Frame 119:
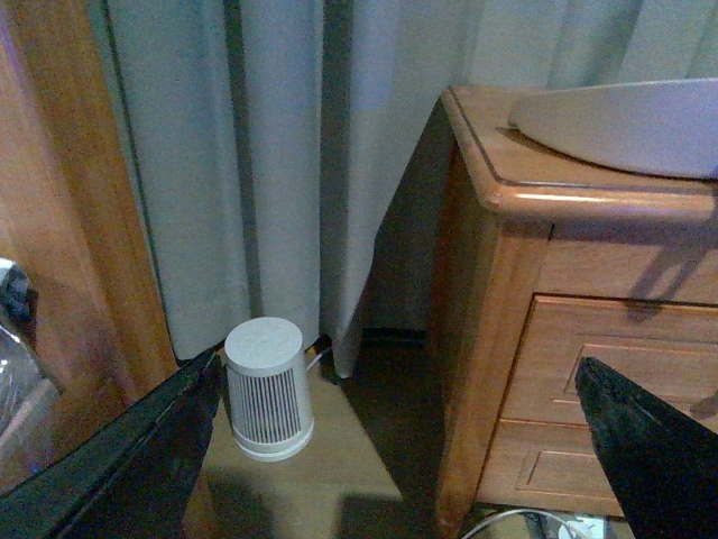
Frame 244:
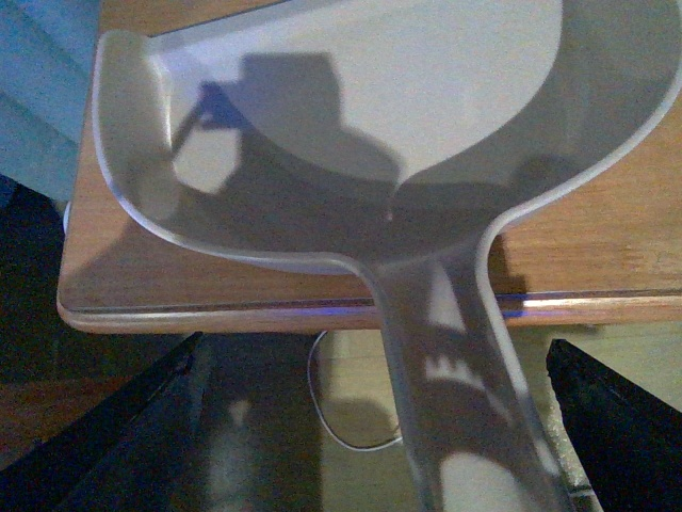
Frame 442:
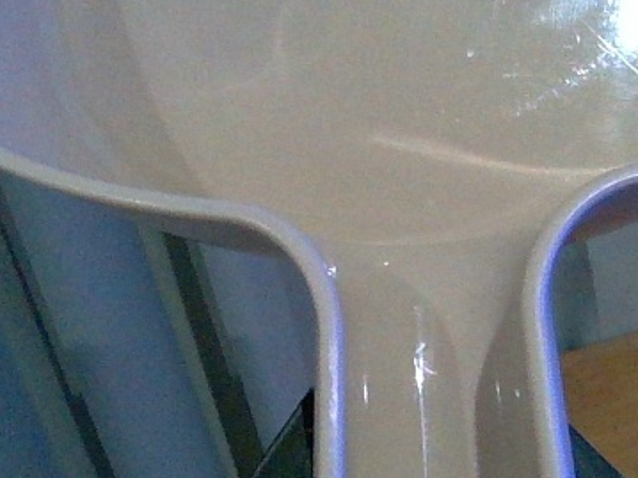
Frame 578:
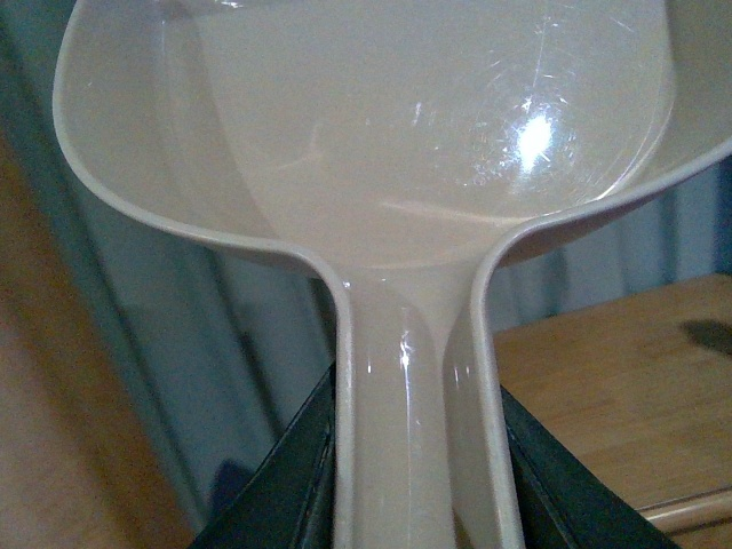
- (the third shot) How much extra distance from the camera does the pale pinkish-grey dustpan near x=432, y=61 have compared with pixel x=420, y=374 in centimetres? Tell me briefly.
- 7.6 cm behind.
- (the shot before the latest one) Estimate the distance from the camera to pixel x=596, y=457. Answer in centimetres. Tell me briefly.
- Its depth is about 8.4 cm.
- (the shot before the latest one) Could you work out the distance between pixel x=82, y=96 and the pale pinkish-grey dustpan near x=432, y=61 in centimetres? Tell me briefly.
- It's about 8.7 cm.
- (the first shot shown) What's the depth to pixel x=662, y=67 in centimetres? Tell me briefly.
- It's roughly 57.6 cm from the lens.
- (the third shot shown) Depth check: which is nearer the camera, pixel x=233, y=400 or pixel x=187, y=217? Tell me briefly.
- It's pixel x=187, y=217.
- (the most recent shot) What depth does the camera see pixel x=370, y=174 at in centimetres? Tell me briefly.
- Pixel x=370, y=174 sits about 16.9 cm away.
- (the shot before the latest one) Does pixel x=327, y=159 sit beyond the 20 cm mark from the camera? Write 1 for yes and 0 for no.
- 0
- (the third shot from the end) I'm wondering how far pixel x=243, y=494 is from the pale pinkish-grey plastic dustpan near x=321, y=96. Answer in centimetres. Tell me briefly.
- Around 64.7 cm.
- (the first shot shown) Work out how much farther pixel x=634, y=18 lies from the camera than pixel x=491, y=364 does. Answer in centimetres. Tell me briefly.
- 14.2 cm farther.
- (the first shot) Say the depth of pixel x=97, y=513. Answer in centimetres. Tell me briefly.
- Around 6.1 cm.
